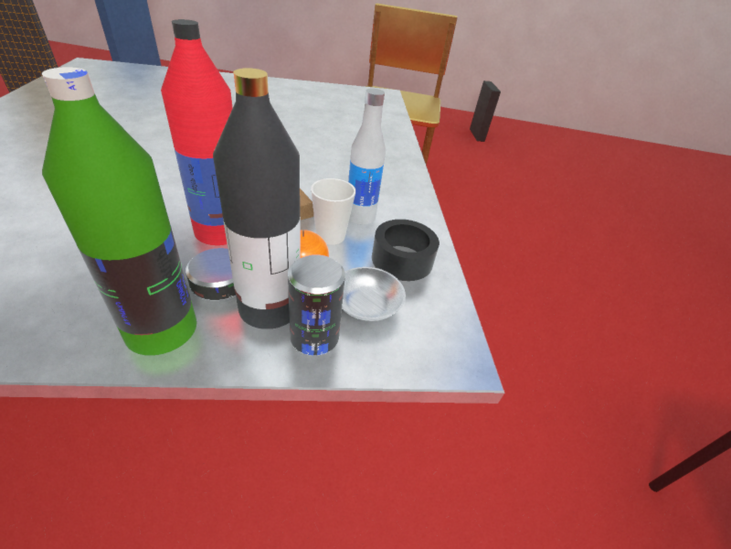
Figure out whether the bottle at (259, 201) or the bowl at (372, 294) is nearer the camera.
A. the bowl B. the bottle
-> B
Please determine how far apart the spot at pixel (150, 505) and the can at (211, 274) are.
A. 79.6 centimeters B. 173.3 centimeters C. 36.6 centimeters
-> A
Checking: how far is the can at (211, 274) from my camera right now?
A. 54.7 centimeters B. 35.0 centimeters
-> A
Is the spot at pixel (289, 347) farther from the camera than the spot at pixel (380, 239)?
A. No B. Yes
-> A
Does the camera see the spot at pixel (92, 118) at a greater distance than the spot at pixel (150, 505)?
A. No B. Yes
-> A
